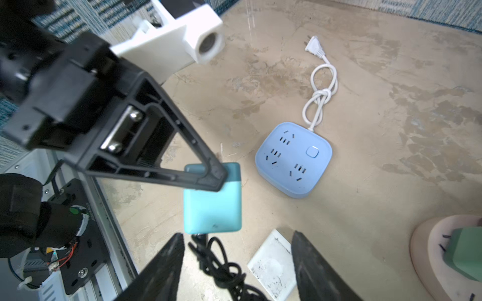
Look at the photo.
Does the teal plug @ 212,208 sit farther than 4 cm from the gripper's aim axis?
No.

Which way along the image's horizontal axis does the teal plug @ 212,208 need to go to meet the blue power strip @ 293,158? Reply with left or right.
Right.

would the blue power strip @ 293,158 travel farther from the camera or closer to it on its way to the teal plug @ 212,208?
Closer.

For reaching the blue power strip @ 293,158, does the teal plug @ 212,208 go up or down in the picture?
Up.

